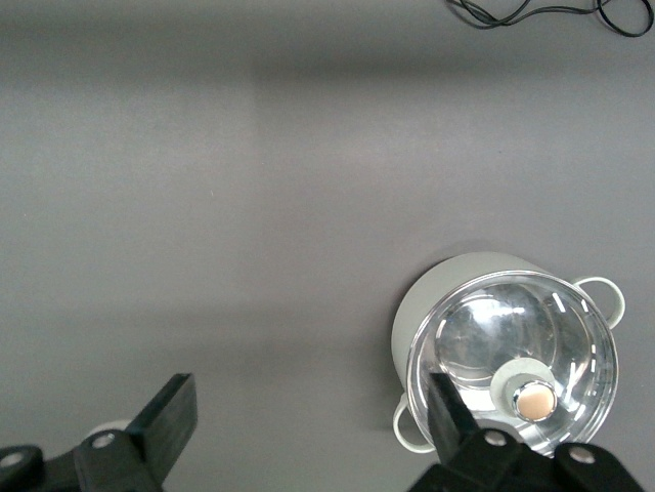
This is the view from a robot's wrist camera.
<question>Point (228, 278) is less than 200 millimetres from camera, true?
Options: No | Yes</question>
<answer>No</answer>
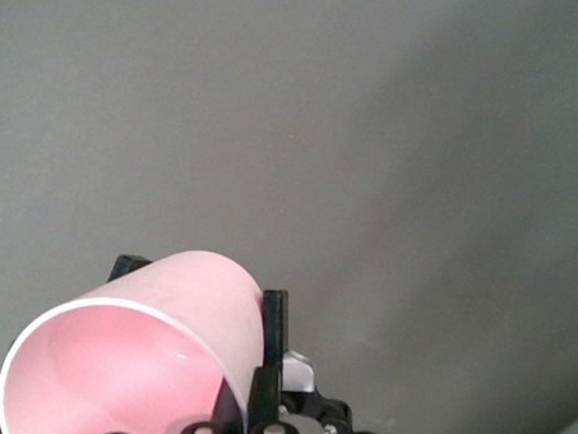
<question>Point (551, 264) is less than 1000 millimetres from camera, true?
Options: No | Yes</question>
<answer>Yes</answer>
